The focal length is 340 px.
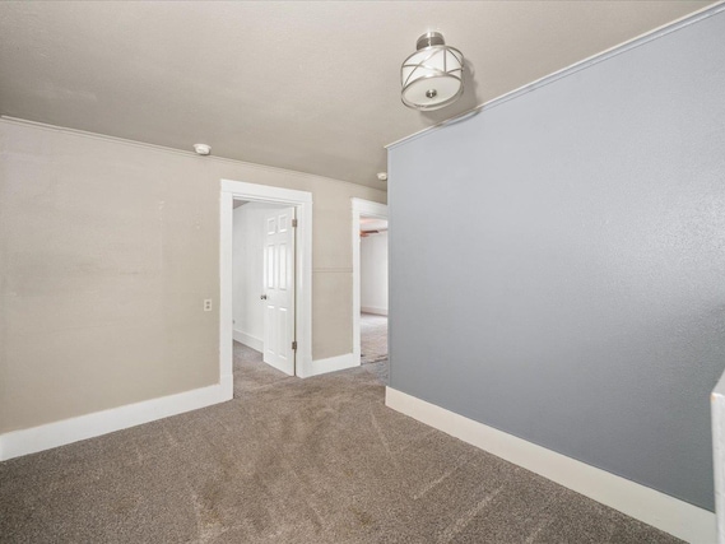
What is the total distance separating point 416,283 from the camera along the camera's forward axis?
2.90 metres

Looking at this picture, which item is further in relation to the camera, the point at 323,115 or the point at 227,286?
the point at 227,286

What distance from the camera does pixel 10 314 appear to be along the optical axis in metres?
2.28

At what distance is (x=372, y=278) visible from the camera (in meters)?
10.4

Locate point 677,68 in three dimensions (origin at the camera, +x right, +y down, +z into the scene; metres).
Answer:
(1.52, -0.99, 1.73)

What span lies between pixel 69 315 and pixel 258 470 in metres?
1.88

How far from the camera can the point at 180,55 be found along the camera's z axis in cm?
171

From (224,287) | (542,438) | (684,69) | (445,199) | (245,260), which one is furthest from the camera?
(245,260)

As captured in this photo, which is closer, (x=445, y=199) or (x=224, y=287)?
(x=445, y=199)

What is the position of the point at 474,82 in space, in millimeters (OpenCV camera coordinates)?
(677, -1161, 2113)

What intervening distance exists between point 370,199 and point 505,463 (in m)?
3.30

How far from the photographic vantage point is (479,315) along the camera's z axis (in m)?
2.47

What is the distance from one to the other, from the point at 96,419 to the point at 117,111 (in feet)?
7.65

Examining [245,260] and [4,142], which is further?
[245,260]

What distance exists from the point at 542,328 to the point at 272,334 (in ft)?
10.6

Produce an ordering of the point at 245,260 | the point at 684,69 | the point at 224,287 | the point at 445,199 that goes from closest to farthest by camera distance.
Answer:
the point at 684,69 → the point at 445,199 → the point at 224,287 → the point at 245,260

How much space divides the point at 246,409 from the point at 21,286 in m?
1.95

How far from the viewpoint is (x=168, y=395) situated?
2.94 metres

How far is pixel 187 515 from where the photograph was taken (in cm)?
177

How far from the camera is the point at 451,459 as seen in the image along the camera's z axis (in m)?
2.32

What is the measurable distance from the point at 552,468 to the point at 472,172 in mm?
1985

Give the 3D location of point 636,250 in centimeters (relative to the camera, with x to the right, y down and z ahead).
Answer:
(142, -11, 185)

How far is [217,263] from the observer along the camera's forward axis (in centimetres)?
323
